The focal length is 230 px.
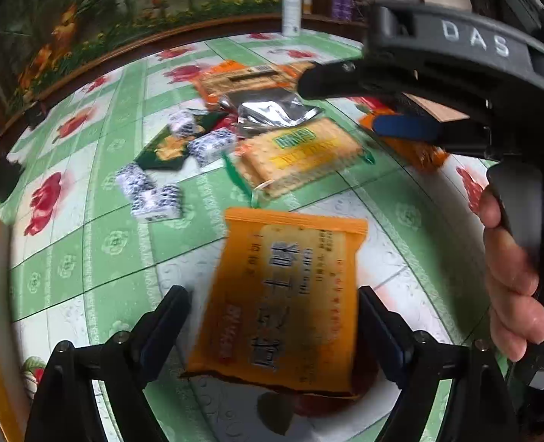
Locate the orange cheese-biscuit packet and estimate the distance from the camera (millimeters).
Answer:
(277, 302), 98 millimeters

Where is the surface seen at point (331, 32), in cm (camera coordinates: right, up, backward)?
(35.0, 110.7, -99.5)

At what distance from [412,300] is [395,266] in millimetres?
24

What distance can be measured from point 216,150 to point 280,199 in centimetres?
6.2

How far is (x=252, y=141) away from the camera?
0.159 meters

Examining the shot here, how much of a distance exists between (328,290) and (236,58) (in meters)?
0.399

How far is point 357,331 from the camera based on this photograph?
0.101 meters

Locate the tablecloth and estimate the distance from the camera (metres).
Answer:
(95, 272), 0.121 metres

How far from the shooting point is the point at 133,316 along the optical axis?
108mm

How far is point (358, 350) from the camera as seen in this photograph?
10.0cm

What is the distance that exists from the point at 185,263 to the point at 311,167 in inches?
3.93

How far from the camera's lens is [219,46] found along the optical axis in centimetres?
39.4

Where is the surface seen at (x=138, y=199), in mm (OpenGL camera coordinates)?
(-91, 15, -139)

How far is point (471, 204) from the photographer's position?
155 mm

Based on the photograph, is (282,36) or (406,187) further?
(282,36)

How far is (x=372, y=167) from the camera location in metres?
0.174

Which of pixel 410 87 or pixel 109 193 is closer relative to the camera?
pixel 410 87

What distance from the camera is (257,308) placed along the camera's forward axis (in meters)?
0.096

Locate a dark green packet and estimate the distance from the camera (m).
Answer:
(164, 151), 0.168 m
